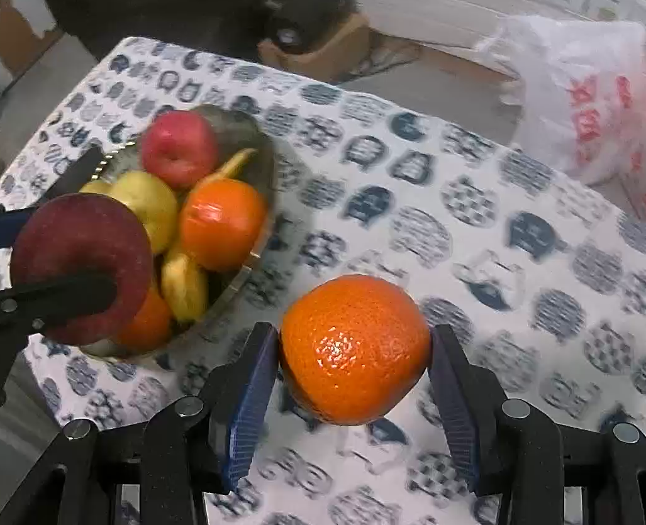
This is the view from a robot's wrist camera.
Let me check the distance from the spot at pixel (573,366) to the spot at pixel (412,288). (Unit: mm) No need to be exact. Spell it out.
one hundred twenty-five millimetres

So which is further, the spot at pixel (380,35) or the spot at pixel (350,463)?
the spot at pixel (380,35)

Give the depth of the cat-print tablecloth at (588,308) relative to the camera. (Unit: mm) No need to be exact. Spell it out.
two hundred twenty millimetres

depth check: the spot at pixel (377,39) vs the spot at pixel (229,191), which is farther
the spot at pixel (377,39)

From this vantage point, how far off is the spot at pixel (412,288) (mm)? No need to be exact. Spell it out.
two hundred forty-nine millimetres

At what distance from the camera does the spot at pixel (463,290) appear (mm)? No need to be exact. Spell it out.
two hundred forty-six millimetres

Please give distance of the cat-print tablecloth at (588,308) from the spot at pixel (377,39). (Unit: mm) No need to be exact. Spell it out.
nine hundred two millimetres

How far away from the viewer does the spot at pixel (573,366) sit (mm)? No need to be exact. Spell it out.
two hundred fourteen millimetres

